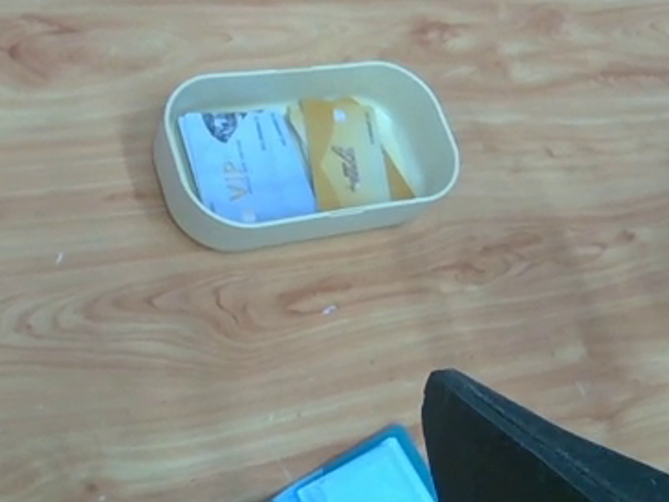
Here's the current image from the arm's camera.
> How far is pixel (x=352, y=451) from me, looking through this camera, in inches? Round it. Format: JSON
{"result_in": 18}
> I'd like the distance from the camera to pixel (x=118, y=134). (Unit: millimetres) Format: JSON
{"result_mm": 478}
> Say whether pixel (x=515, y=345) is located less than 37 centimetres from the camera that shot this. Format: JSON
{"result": false}
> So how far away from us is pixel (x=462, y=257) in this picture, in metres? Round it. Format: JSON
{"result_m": 0.55}
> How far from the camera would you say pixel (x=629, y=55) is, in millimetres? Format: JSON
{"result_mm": 716}
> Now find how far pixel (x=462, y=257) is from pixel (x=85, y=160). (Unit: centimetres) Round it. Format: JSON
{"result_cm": 26}
